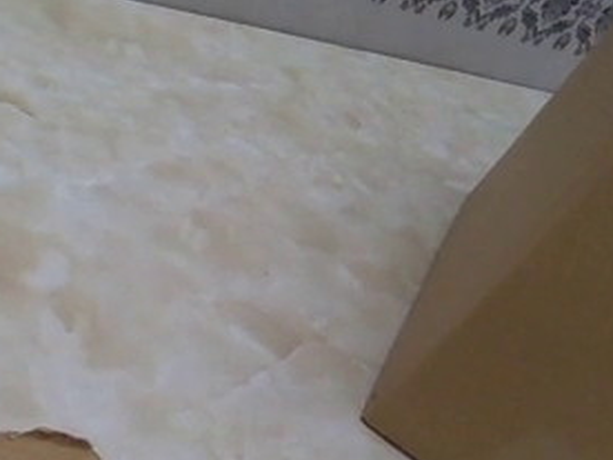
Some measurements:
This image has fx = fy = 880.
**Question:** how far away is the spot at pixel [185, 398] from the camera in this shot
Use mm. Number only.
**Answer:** 332

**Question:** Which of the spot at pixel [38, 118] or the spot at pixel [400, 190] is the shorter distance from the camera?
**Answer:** spot at pixel [38, 118]

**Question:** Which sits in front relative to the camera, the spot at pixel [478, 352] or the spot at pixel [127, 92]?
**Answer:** spot at pixel [478, 352]

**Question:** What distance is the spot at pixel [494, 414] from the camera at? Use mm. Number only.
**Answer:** 346

